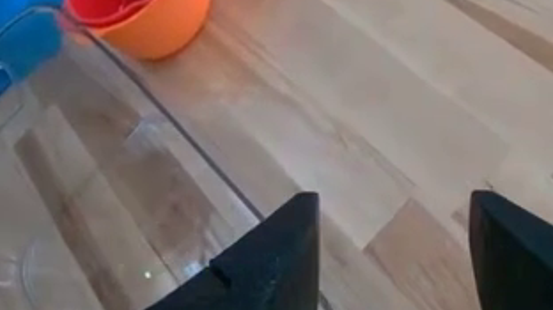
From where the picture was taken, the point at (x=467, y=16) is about 31 centimeters away.
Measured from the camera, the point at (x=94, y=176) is 39 centimeters away.
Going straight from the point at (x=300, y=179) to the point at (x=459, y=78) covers 10 centimeters.
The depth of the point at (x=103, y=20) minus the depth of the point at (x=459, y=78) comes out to 6 centimeters.
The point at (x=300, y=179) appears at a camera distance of 33 centimeters.
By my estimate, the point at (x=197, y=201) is 35 centimeters from the camera.
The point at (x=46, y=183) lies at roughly 41 centimeters from the camera.
